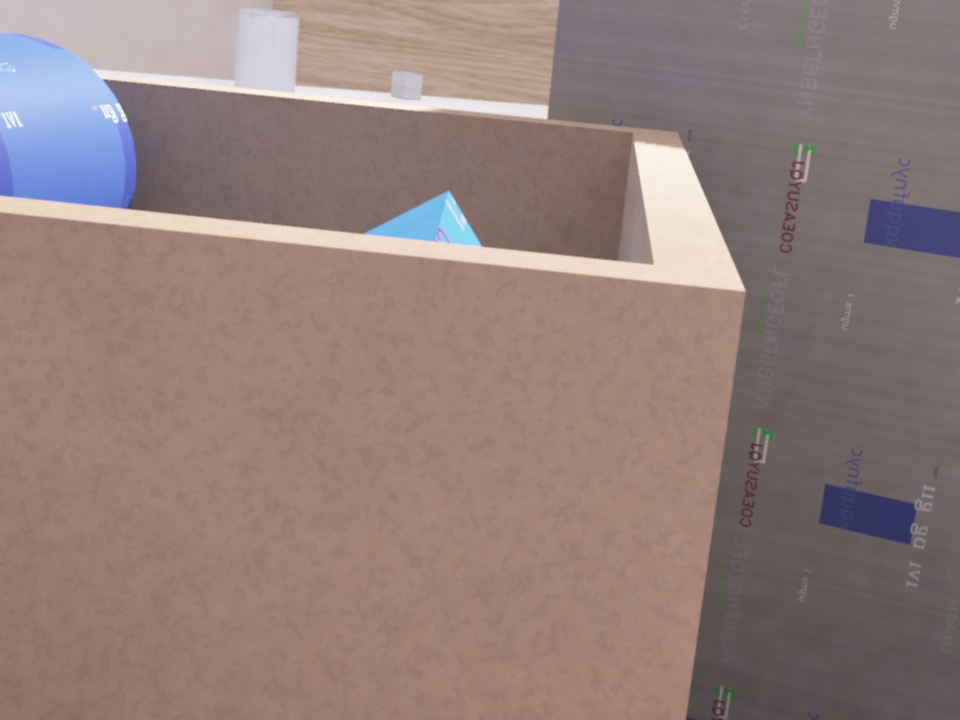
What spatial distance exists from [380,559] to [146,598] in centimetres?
3.5

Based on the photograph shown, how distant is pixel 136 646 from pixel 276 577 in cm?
2.4

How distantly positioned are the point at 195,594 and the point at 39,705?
0.101 feet

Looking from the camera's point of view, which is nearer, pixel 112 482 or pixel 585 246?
pixel 112 482

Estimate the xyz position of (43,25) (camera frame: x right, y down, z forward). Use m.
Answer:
(-0.889, -0.681, 3.103)

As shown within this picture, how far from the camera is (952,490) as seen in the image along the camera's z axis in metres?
0.40

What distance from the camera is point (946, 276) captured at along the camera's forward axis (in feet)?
1.28

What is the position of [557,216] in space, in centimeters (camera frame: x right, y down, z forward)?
(2.0, -3.7, 39.1)

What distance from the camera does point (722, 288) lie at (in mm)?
203

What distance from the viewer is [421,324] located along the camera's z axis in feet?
0.68

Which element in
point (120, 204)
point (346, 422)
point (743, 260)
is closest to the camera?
point (346, 422)

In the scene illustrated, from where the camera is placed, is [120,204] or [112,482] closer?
[112,482]

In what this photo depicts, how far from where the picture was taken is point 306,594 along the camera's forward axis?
218 mm

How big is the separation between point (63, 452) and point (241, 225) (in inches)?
1.61

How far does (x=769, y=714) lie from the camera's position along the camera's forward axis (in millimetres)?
434

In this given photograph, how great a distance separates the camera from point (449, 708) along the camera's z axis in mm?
221

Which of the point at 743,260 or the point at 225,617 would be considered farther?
the point at 743,260

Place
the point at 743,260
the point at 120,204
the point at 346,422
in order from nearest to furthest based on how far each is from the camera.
the point at 346,422 < the point at 120,204 < the point at 743,260

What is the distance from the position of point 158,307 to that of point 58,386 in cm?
1.9

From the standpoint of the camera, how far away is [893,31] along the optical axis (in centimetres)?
38.3

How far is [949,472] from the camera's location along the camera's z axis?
1.309ft

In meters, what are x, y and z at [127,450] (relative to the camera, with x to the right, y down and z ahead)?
(-0.050, 0.013, 0.215)

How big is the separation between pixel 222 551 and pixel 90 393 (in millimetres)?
29
